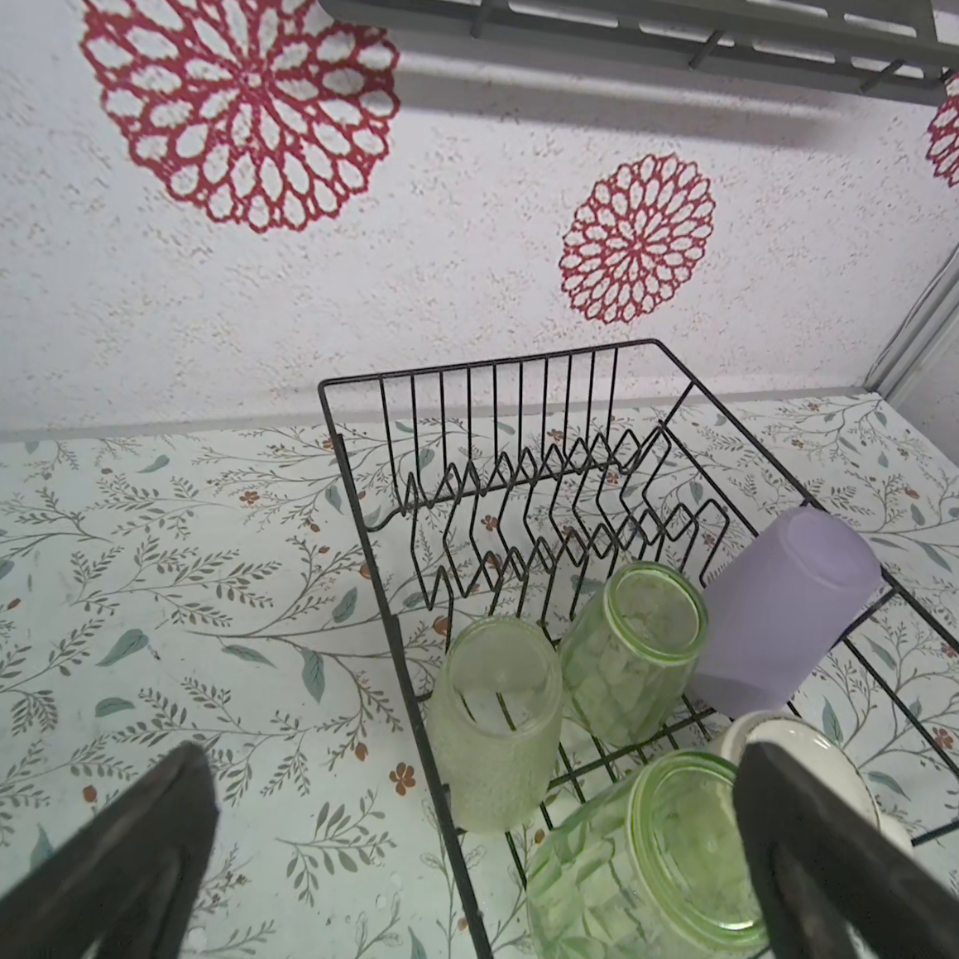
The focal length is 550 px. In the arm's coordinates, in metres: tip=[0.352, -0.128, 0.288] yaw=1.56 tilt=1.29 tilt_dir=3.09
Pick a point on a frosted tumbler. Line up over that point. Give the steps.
Frosted tumbler: pixel (493, 708)
Spot straight below the gripper: below the picture
Error right in the picture ≈ 0.028 m
Error up in the picture ≈ 0.079 m
Picture right, in the arm's axes = (cos(yaw), sin(yaw)) = (cos(1.56), sin(1.56)) = (0.011, 1.000)
Picture up, in the arm's axes = (-sin(yaw), cos(yaw)) = (-1.000, 0.011)
Move = error right · picture right + error up · picture up = 0.028 · (0.011, 1.000) + 0.079 · (-1.000, 0.011) = (-0.079, 0.029) m
Goal = tip + move = (0.352, -0.128) + (-0.079, 0.029) = (0.273, -0.099) m
Length of the move = √((-0.079)² + 0.029²) = 0.084 m
Lined up to begin with (within 0.02 m)? 0.084 ≥ 0.02, so no
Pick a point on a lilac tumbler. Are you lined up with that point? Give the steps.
Lilac tumbler: pixel (786, 598)
Spot straight below the gripper: below the picture
Error right in the picture ≈ 0.197 m
Error up in the picture ≈ 0.145 m
Picture right, in the arm's axes = (cos(yaw), sin(yaw)) = (cos(1.56), sin(1.56)) = (0.011, 1.000)
Picture up, in the arm's axes = (-sin(yaw), cos(yaw)) = (-1.000, 0.011)
Move = error right · picture right + error up · picture up = 0.197 · (0.011, 1.000) + 0.145 · (-1.000, 0.011) = (-0.143, 0.199) m
Goal = tip + move = (0.352, -0.128) + (-0.143, 0.199) = (0.209, 0.071) m
Length of the move = √((-0.143)² + 0.199²) = 0.245 m
Lined up (within 0.02 m)? 0.245 ≥ 0.02, so no
